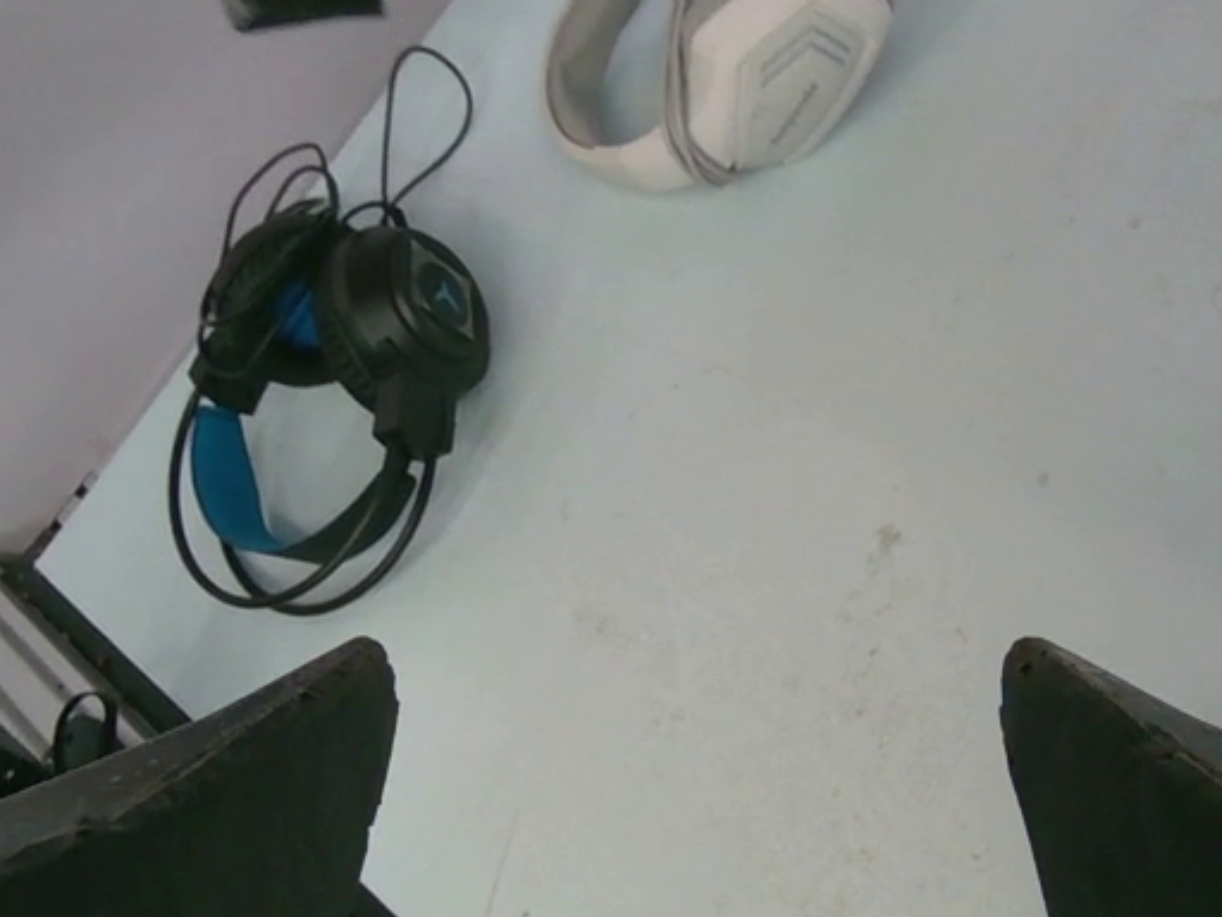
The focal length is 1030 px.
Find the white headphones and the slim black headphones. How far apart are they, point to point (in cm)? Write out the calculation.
White headphones: pixel (776, 37), depth ≈ 48.6 cm
Slim black headphones: pixel (342, 304), depth ≈ 51.4 cm
Gap across the image ≈ 24.7 cm
Depth gap = 51.4 − 48.6 = 2.8 cm
Total distance = √(gap across the image² + depth gap²) = √(24.7² + 2.8²) = 24.9 cm
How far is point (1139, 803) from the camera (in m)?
0.10
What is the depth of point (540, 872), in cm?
46.4
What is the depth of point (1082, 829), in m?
0.12
